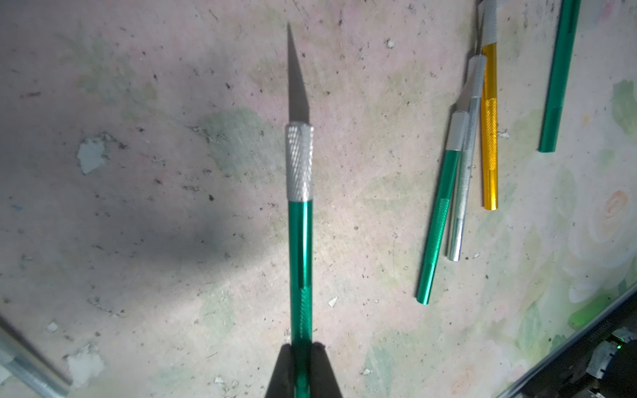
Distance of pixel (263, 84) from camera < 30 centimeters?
yes

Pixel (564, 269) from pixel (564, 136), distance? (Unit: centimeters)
11.0 centimeters

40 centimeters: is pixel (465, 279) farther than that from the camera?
no

